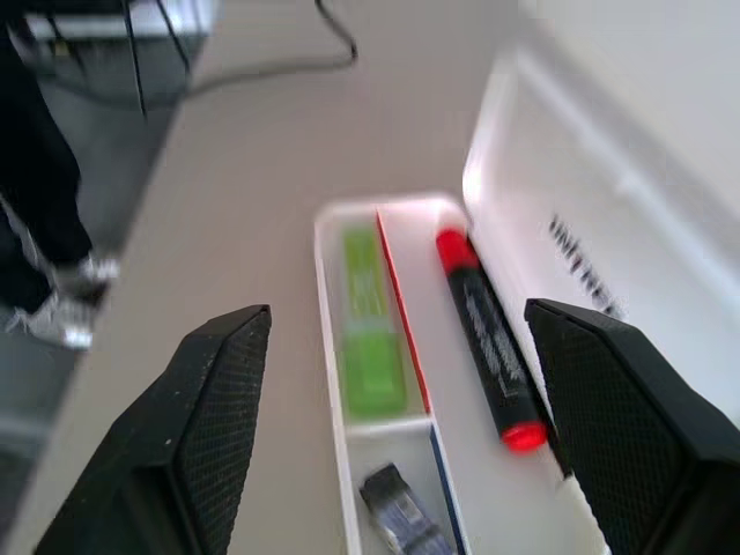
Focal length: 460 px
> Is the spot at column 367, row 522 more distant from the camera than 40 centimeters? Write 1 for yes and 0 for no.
0
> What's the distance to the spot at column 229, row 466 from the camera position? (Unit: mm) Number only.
73
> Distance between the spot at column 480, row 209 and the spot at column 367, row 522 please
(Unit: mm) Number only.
169
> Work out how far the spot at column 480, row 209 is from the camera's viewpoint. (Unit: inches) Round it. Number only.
10
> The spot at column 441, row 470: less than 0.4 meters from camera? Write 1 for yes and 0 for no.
1
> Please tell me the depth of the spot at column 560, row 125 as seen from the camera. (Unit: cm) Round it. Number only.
17
